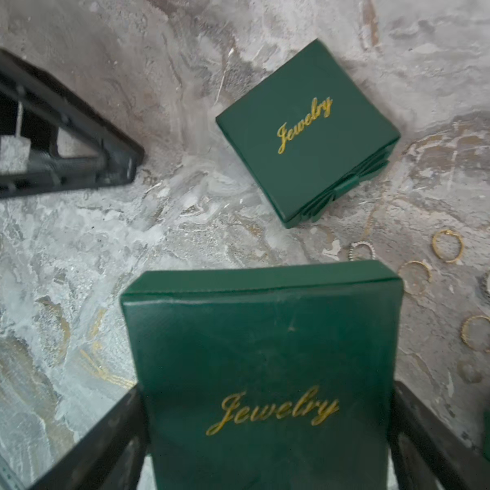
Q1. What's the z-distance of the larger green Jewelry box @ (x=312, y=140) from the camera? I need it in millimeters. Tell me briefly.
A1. The larger green Jewelry box @ (x=312, y=140) appears at a camera distance of 171 mm.

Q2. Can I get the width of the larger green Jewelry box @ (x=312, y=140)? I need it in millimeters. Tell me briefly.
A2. The breadth of the larger green Jewelry box @ (x=312, y=140) is about 83 mm.

